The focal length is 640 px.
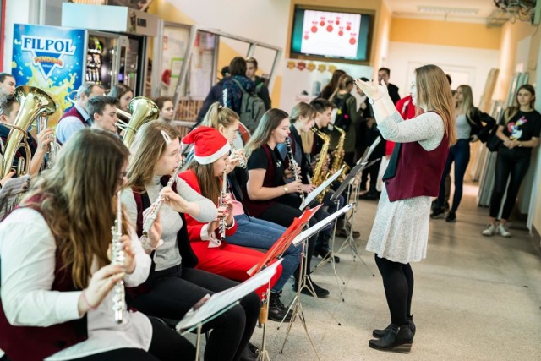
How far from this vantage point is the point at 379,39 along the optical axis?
36.3 feet

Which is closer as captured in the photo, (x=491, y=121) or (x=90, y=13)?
(x=90, y=13)

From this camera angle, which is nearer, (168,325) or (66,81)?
(168,325)

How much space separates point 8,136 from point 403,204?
6.89ft

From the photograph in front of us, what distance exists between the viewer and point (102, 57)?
243 inches

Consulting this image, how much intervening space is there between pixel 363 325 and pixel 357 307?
31 cm

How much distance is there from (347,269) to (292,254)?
1566 mm

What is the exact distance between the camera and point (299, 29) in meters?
10.8

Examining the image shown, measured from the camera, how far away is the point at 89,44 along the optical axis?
5.95 m

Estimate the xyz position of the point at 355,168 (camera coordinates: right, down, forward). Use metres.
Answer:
(0.60, -0.08, 4.50)

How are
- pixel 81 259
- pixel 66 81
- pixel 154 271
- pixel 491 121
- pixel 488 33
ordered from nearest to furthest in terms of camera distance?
pixel 81 259
pixel 154 271
pixel 66 81
pixel 491 121
pixel 488 33

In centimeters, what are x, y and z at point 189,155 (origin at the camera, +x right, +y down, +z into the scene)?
(-45, -14, 360)

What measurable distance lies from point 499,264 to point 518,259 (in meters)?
0.32

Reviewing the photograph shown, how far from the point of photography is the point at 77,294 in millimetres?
1728

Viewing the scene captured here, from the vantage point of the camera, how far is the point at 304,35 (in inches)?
423

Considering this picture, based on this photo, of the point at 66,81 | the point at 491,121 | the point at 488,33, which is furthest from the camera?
the point at 488,33

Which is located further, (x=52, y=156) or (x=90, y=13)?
(x=90, y=13)

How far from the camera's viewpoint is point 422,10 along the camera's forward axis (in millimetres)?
12617

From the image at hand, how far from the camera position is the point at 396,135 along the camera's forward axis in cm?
325

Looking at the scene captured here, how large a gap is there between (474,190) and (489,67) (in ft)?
12.4

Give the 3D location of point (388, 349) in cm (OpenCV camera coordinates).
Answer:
(67, 95, 362)

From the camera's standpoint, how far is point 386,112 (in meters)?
3.26

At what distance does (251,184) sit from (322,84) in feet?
21.1
